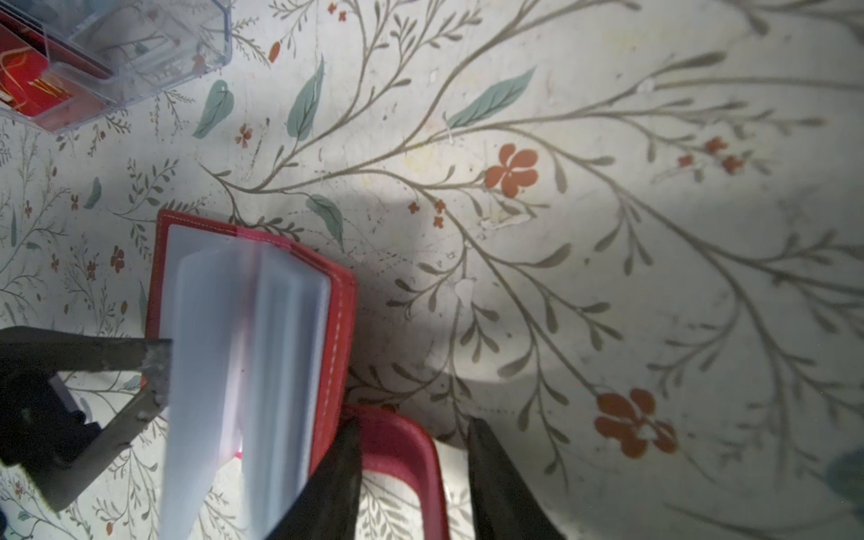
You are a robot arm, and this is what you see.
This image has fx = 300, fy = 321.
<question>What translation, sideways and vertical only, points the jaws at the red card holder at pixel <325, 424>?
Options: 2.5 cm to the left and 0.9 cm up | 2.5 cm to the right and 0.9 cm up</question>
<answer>2.5 cm to the left and 0.9 cm up</answer>
